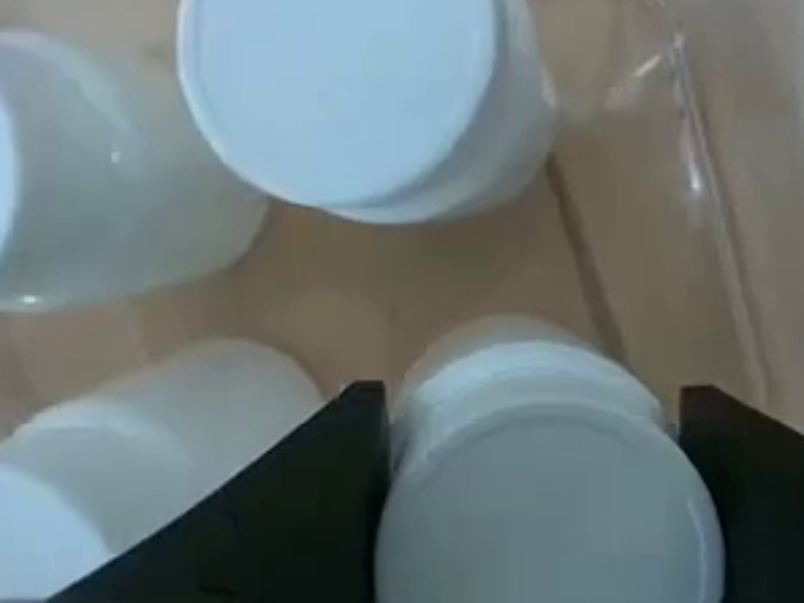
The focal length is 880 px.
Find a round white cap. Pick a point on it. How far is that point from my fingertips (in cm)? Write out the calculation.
Where the fingertips would meet: at (537, 423), depth ≈ 11.0 cm
Round white cap: at (335, 20), depth ≈ 9.1 cm
Ahead = object depth - fingertip depth = 9.1 - 11.0 = -1.9 cm
Right of the fingertips ≈ -2.3 cm
Down from the fingertips ≈ -4.5 cm
Straight-line distance = √(ahead² + right² + down²) = √((-1.9)² + (-2.3)² + (-4.5)²) = 5.4 cm
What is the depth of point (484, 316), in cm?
16.9
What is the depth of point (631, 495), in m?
0.089
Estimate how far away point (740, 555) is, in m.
0.087
